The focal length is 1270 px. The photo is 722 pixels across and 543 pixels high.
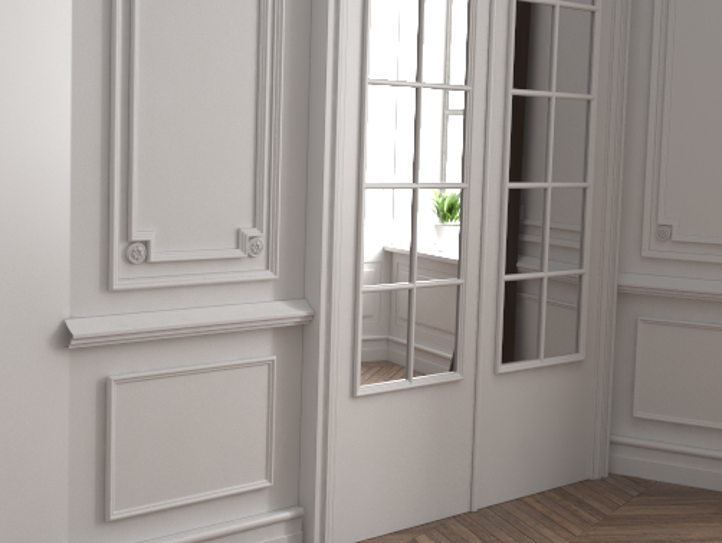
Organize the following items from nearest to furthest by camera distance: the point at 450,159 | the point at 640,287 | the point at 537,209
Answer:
the point at 450,159, the point at 537,209, the point at 640,287

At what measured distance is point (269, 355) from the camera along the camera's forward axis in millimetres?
3933

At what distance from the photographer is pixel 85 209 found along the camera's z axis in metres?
3.44

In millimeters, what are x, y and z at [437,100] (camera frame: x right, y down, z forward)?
(259, -575, 4259)

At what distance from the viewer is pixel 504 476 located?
185 inches

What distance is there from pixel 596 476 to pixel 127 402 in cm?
222

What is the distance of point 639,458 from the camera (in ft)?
16.7

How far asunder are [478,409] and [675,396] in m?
0.96

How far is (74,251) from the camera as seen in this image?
343 cm

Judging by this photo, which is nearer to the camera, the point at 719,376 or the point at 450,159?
the point at 450,159

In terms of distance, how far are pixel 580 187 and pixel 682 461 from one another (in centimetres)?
117

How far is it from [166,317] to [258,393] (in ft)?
1.45

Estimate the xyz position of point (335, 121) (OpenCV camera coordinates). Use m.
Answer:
(-0.08, -0.46, 3.92)

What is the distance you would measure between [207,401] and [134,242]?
21.4 inches

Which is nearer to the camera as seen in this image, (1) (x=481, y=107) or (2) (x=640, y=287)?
(1) (x=481, y=107)

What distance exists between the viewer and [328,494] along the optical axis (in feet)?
13.3

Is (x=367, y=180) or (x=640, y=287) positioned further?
(x=640, y=287)

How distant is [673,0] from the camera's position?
16.1 ft

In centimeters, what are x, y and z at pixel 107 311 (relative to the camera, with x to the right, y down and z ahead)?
(-70, 11, 352)

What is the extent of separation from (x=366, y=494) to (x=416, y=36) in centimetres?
151

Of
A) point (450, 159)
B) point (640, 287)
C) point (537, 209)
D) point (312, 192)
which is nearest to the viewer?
point (312, 192)

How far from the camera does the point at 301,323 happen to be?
396cm

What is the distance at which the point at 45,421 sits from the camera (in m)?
3.40
